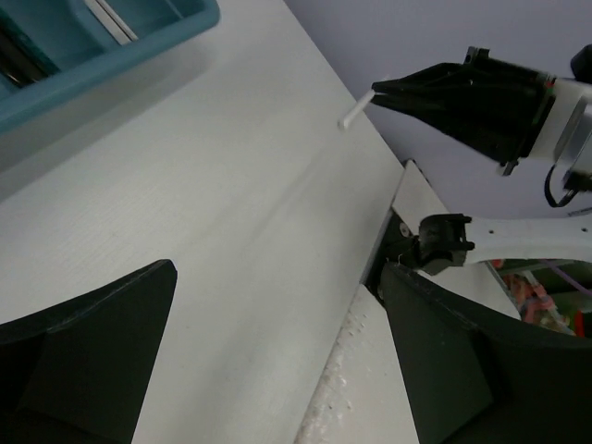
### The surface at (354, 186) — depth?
approximately 26.4 inches

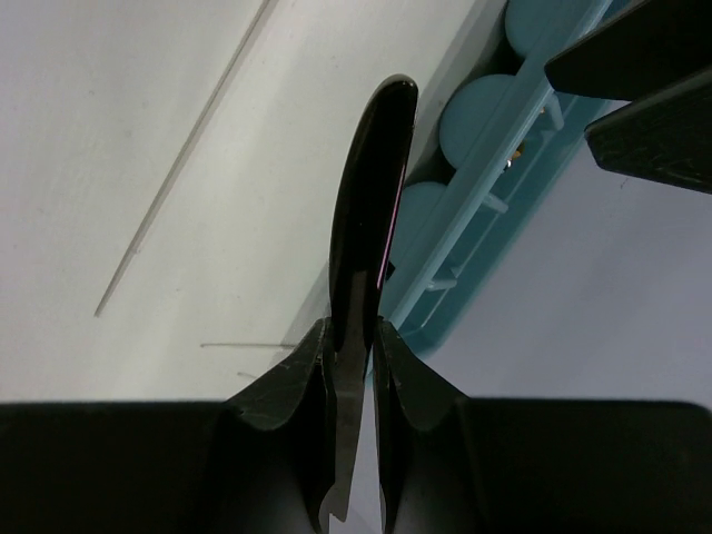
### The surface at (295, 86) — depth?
approximately 11.1 inches

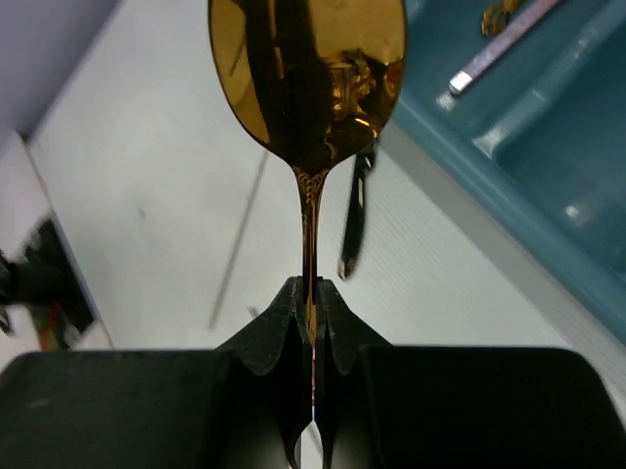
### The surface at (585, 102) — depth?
approximately 9.9 inches

